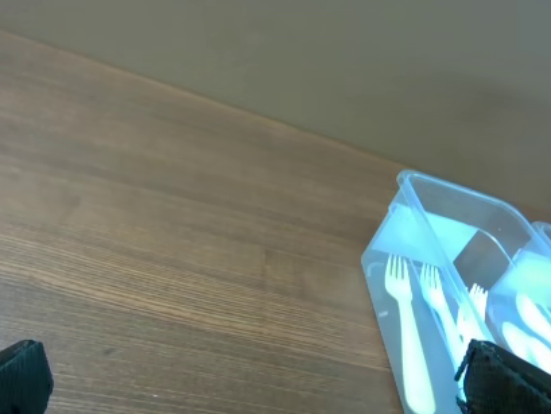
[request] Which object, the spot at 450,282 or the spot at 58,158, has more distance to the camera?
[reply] spot at 58,158
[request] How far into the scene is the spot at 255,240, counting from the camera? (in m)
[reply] 0.395
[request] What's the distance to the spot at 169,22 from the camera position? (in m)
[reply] 0.541
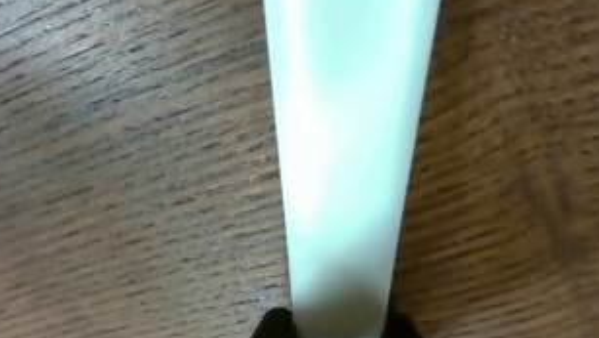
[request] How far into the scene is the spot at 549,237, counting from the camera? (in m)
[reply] 0.086
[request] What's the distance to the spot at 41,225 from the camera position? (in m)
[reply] 0.106
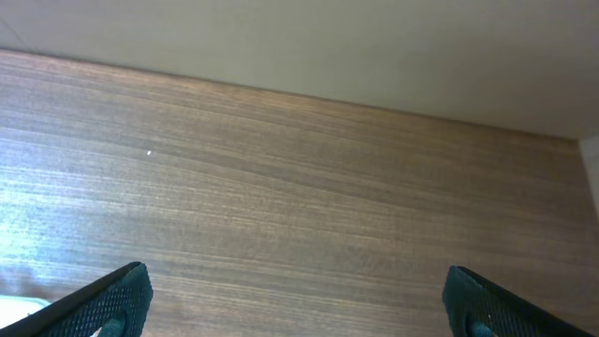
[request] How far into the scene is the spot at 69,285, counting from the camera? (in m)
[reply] 0.292
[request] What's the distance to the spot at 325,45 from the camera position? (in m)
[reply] 0.313
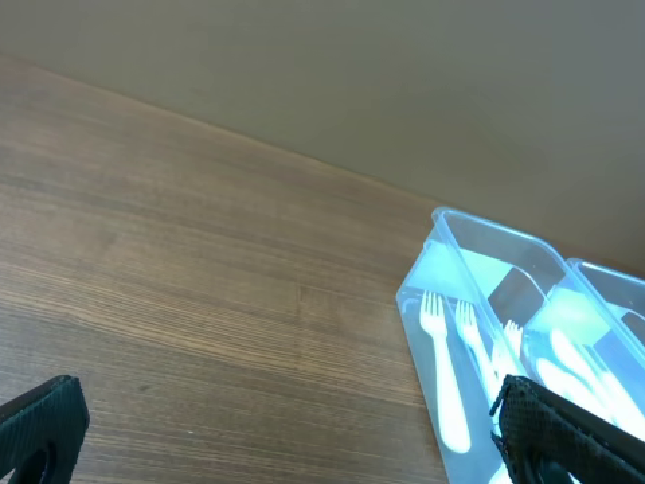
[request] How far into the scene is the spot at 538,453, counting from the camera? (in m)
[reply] 0.085
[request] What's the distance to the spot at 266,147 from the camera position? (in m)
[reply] 0.595
